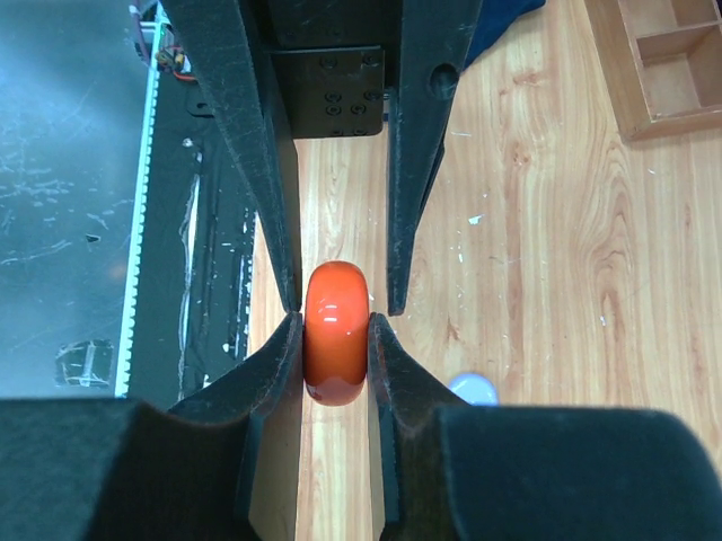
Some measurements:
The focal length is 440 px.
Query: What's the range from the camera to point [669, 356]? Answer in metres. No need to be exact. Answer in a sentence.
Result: Point [669, 356] sits about 0.42 metres away.
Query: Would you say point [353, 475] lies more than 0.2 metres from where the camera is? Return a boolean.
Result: True
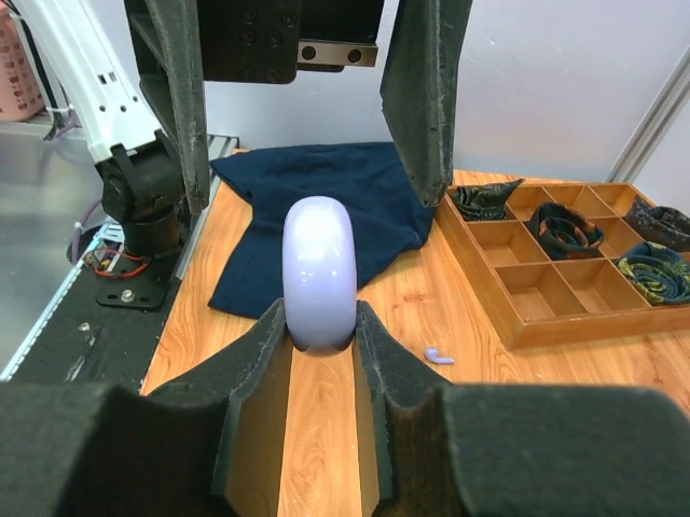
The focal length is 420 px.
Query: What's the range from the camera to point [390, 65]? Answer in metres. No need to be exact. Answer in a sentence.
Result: Point [390, 65] sits about 0.16 metres away.
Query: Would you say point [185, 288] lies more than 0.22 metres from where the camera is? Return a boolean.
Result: True
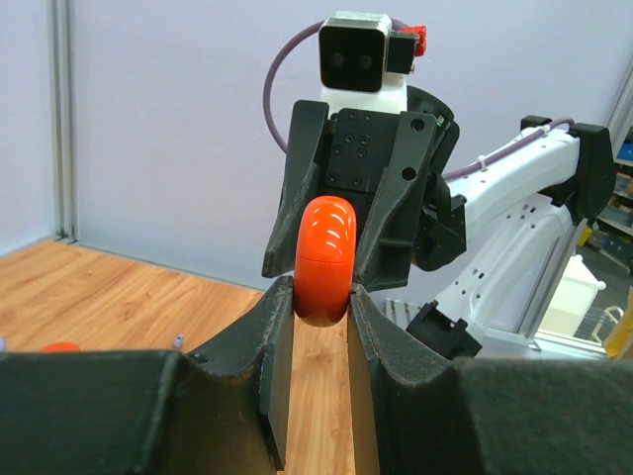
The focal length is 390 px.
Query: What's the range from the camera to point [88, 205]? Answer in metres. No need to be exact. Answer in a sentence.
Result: Point [88, 205] sits about 0.85 metres away.
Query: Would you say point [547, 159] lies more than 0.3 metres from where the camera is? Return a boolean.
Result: True
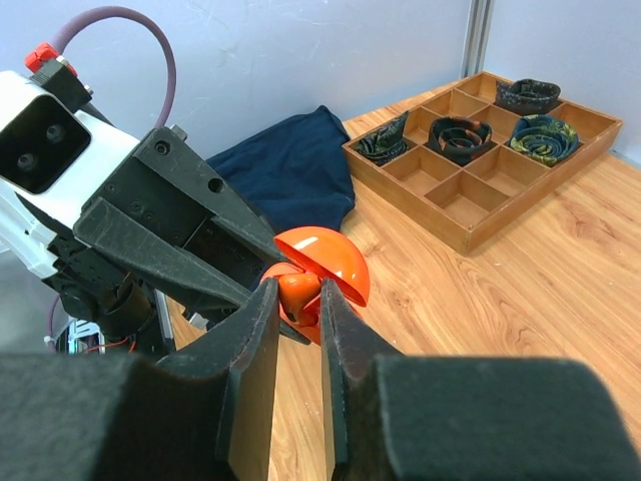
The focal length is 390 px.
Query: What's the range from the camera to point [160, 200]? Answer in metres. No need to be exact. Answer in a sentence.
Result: Point [160, 200] sits about 0.21 metres away.
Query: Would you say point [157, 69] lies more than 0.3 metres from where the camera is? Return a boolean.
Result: True
